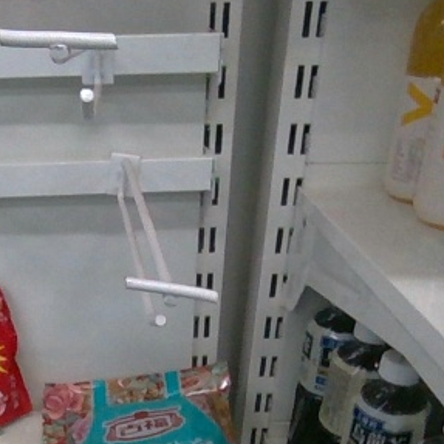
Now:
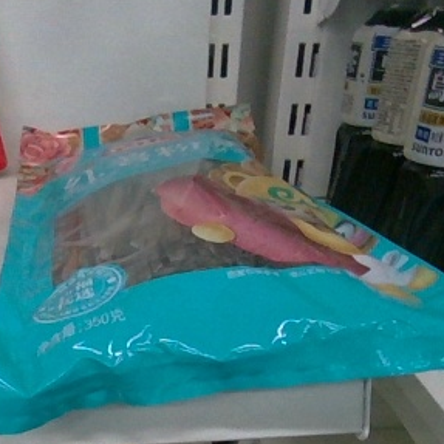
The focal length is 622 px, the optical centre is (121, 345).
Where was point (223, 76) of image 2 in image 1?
[205, 335]
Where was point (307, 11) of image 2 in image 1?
[272, 295]
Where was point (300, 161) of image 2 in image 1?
[269, 395]
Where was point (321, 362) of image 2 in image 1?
out of view
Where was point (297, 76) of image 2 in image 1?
[265, 338]
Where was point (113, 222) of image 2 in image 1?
out of view
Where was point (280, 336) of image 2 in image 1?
out of view
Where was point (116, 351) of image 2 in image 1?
out of view
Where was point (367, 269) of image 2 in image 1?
out of view
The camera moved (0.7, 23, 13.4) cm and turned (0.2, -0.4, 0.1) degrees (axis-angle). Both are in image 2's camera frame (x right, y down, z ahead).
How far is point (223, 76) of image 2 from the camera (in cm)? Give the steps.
Same point in image 1: (205, 335)
Lens distortion: small
With the camera's turn undone = (205, 335) rotated by (-0.2, 0.4, -0.1) degrees = (209, 337)
Disparity in y = 337 - 76 = 261 px
Pixels from centre = 337 - 345 = -8 px
Depth = (focal length × move down - pixels from centre × move ahead) / disparity = (622 × 23 - (-8) × 13.4) / 261 = (14306 - (-107.2)) / 261 = 14413.2 / 261 = 55.2 cm
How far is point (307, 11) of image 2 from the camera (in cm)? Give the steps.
Same point in image 1: (272, 295)
Lens distortion: too large to triangulate
Depth ≈ 51.6 cm
